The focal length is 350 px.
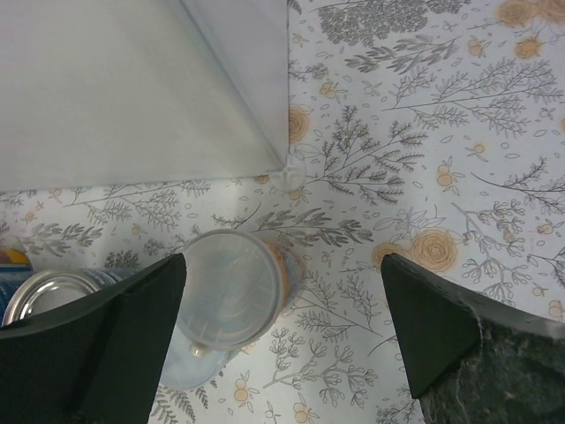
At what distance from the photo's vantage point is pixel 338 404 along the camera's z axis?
11.94 inches

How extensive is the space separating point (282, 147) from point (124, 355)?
226 millimetres

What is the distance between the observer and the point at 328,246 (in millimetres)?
324

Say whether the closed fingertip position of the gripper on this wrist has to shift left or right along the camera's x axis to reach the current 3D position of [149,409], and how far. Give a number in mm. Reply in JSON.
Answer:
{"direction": "left", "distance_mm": 43}

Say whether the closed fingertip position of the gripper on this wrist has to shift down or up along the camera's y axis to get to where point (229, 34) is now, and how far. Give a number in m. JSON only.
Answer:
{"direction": "up", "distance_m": 0.101}

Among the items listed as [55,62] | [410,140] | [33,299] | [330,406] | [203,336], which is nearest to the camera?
[55,62]

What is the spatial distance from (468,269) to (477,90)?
16.8 cm

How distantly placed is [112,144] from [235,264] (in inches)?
5.38

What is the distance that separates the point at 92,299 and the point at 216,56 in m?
0.108

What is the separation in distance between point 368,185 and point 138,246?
239 mm

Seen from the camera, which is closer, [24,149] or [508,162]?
[24,149]

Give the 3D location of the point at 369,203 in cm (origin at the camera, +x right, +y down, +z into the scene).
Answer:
(7.8, -1.2, 32.4)

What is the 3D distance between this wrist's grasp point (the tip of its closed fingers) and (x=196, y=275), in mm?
67

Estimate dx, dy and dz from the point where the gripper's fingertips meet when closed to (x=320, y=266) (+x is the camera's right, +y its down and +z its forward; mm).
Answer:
(33, 28, 173)

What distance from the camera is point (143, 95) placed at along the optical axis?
6.93 inches

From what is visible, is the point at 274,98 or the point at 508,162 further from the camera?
the point at 508,162

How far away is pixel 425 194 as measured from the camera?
317 mm

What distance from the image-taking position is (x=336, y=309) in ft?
1.033

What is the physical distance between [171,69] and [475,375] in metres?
0.157

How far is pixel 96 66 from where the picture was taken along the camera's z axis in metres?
0.150

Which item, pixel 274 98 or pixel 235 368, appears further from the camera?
pixel 235 368

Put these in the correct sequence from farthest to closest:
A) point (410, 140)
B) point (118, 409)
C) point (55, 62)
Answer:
point (410, 140)
point (55, 62)
point (118, 409)

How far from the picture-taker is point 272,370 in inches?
12.45

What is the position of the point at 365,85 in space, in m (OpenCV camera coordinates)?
(0.079, -0.129, 0.341)

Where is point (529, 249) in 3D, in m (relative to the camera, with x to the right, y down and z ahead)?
(0.211, 0.029, 0.297)

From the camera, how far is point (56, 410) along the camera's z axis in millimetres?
69

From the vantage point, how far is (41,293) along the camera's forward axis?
0.244 m
